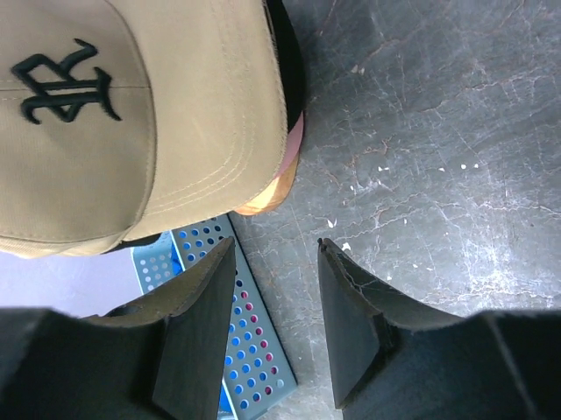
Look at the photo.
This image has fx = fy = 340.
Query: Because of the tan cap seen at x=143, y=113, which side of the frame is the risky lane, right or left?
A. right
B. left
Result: B. left
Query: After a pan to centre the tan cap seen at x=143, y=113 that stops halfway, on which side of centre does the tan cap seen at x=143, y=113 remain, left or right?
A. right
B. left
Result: B. left
